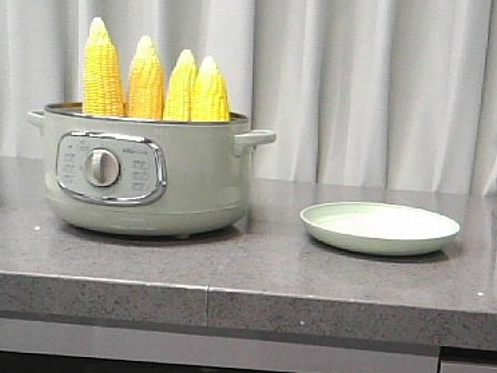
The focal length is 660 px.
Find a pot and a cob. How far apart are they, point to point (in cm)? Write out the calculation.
Pot: at (136, 177), depth: about 71.1 cm
Cob: at (103, 87), depth: about 82.6 cm
Difference in the image plane: about 14.8 cm
Depth difference = 82.6 - 71.1 = 11.5 cm
Straight-line distance = sqrt(difference in the image plane^2 + depth difference^2) = sqrt(14.8^2 + 11.5^2) = 18.7 cm
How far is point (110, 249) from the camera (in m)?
0.73
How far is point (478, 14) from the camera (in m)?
1.13
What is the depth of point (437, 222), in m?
0.86
